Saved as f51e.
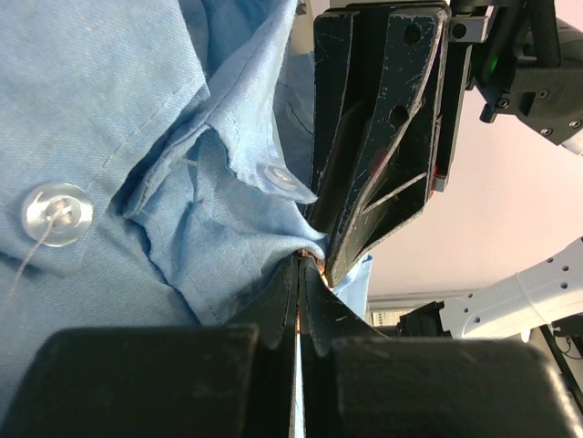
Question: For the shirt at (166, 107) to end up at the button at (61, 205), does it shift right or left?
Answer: left

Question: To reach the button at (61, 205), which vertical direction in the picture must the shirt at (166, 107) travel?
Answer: down

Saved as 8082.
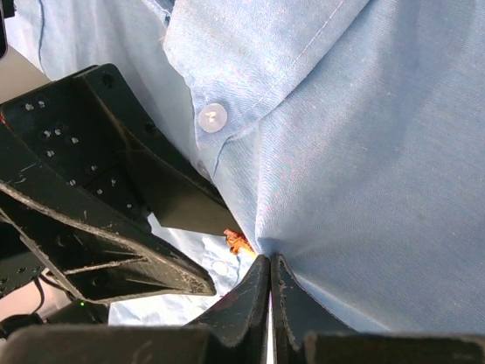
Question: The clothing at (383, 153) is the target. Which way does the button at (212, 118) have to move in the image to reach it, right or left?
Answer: right

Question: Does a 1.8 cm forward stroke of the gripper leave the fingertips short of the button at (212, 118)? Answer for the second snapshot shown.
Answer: yes

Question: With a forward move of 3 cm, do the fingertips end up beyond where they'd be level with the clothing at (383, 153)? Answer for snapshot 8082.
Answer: yes

